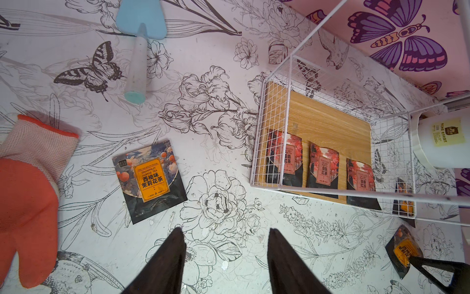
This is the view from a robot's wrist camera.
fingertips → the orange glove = 25.7 cm
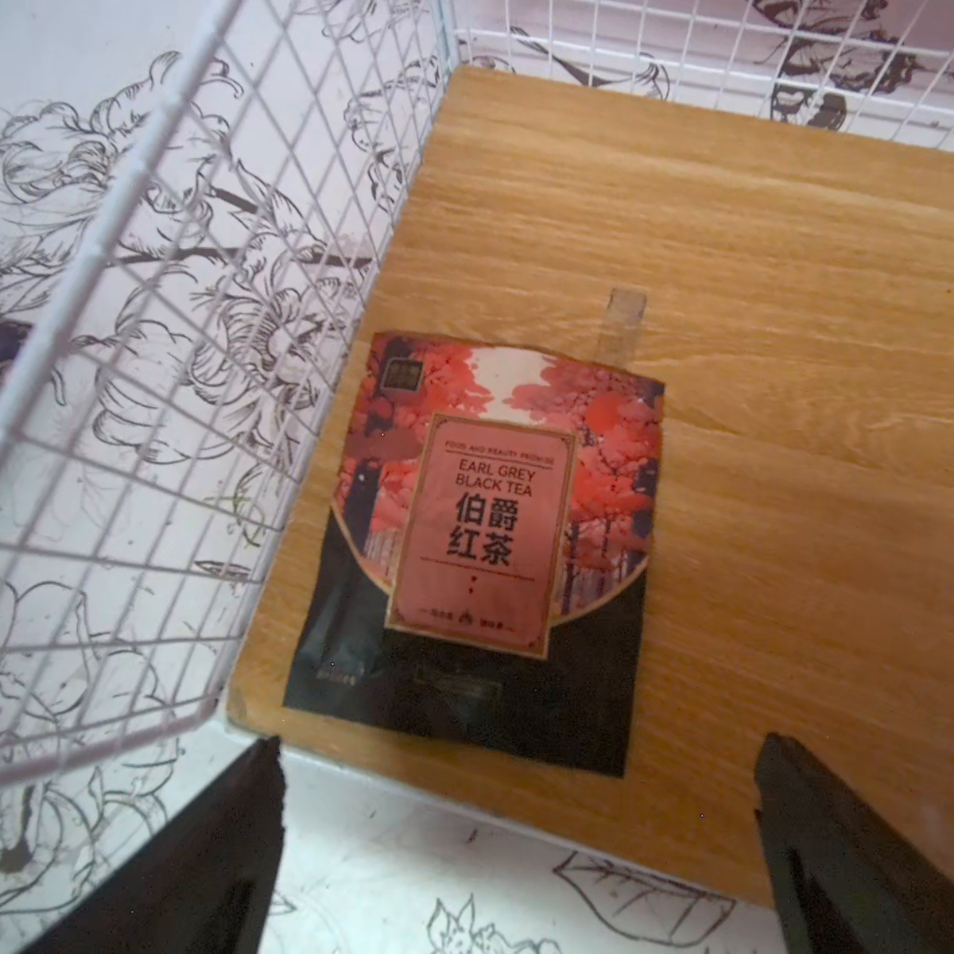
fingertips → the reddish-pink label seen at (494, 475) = 6.1 cm
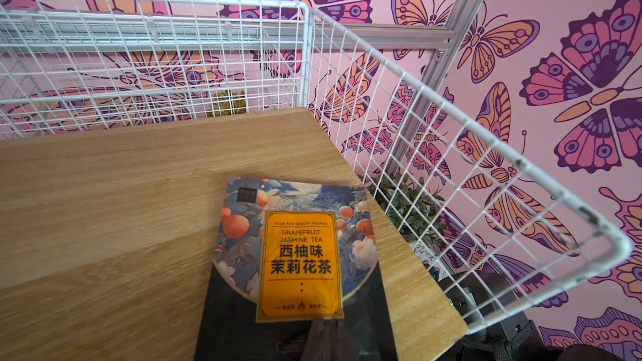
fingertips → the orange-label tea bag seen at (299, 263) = 2.8 cm
